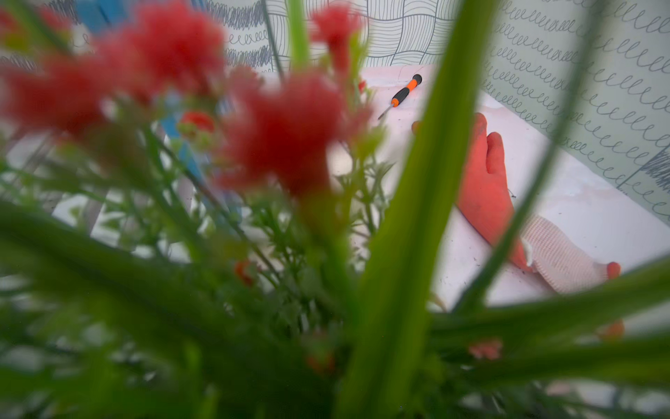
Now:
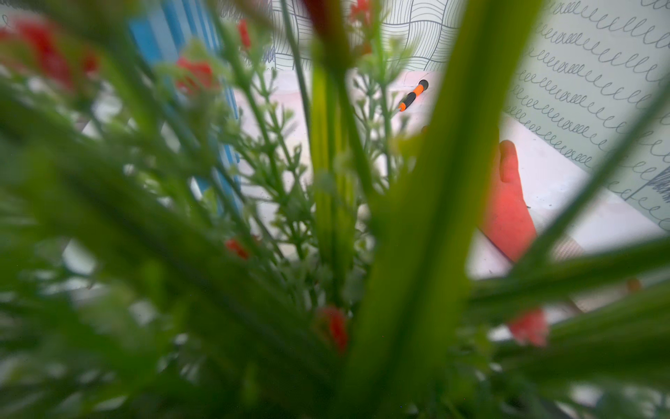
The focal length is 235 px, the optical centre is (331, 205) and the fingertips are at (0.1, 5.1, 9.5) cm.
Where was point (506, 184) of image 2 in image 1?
[491, 175]
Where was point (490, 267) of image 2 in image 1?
[473, 254]
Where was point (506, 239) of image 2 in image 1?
[488, 227]
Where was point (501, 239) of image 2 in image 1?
[484, 227]
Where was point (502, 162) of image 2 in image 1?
[488, 154]
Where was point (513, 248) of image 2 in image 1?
[494, 235]
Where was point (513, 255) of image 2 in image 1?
[494, 240]
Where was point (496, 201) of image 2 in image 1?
[480, 192]
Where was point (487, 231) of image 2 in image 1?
[472, 219]
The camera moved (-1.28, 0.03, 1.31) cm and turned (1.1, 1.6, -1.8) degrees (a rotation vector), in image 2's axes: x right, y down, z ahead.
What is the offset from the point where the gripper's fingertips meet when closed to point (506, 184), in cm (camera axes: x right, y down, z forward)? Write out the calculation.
Match in image 1: (491, 175)
Lens distortion: small
Corrected for the turn = (491, 175) rotated by (-1.1, -1.6, 1.8) degrees = (482, 185)
Shift in x = 482 − 506 = -24 px
Pixels from centre = 482 − 331 = 151 px
Depth = (focal length × move right − pixels from centre × move ahead) ÷ shift = (235 × (-1.28) − 151 × 1.31) ÷ (-24) = (-300.8 − 197.81) ÷ (-24) = -498.61 ÷ (-24) = 20.8 cm
Right of the camera = (x − centre x) × depth ÷ focal length = (506 − 331) × 20.8 ÷ 235 = 15.5 cm
Down from the camera = (y − centre y) × depth ÷ focal length = (184 − 205) × 20.8 ÷ 235 = -1.9 cm
From the fingertips = (right, down, depth) − fingertips = (15.5, -1.9, 20.8) − (0.1, 5.1, 9.5) = (15.4, -7.0, 11.3) cm
Would closing now pinch that exact spot? no
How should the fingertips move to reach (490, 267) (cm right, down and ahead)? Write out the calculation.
Match in image 1: (473, 254)
Lens distortion: small
Corrected for the turn = (473, 254) rotated by (-1.1, -1.6, 1.8) degrees = (463, 262)
Shift in x = 463 − 490 = -27 px
Pixels from centre = 463 − 331 = 132 px
Depth = (focal length × move right − pixels from centre × move ahead) ÷ shift = (235 × (-1.28) − 132 × 1.31) ÷ (-27) = (-300.8 − 172.92) ÷ (-27) = -473.72 ÷ (-27) = 17.5 cm
Right of the camera ≈ 11.9 cm
Down from the camera ≈ 4.3 cm
From the fingertips = (right, down, depth) − fingertips = (11.9, 4.3, 17.5) − (0.1, 5.1, 9.5) = (11.8, -0.8, 8.0) cm
Would closing now pinch that exact spot? no
